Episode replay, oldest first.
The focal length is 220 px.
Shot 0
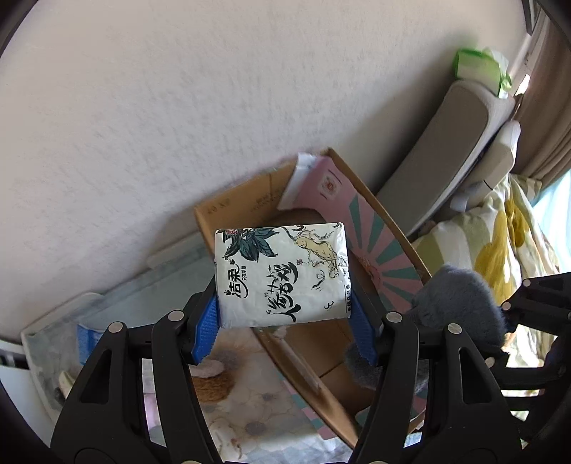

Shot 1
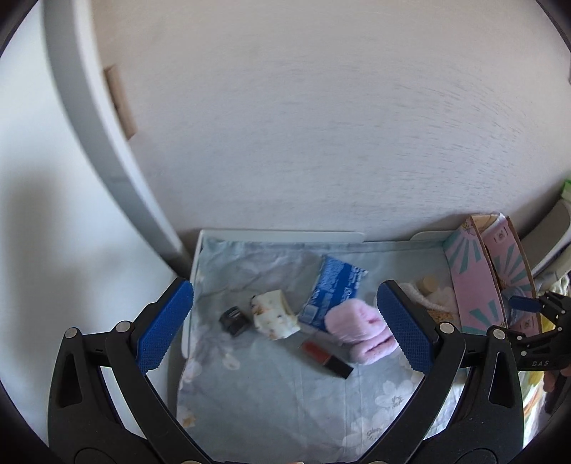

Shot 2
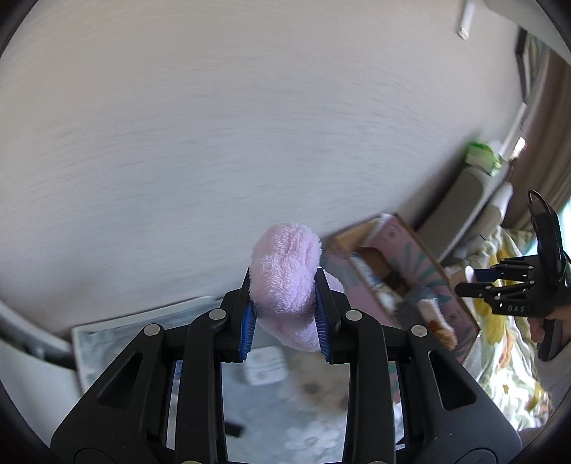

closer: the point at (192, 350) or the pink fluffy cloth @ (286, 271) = The point at (192, 350)
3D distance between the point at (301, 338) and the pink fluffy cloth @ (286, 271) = 45 mm
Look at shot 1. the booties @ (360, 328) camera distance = 238 mm
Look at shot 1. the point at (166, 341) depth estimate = 75 mm
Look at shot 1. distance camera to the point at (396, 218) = 340 mm
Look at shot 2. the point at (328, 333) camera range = 72 mm
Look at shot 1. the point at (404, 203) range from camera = 312 mm
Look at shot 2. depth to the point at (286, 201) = 255 mm
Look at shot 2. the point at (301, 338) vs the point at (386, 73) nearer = The point at (301, 338)
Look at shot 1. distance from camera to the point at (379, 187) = 289 mm
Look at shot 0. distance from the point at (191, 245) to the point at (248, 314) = 208 mm
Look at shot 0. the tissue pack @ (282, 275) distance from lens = 95 mm
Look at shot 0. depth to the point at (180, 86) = 113 mm
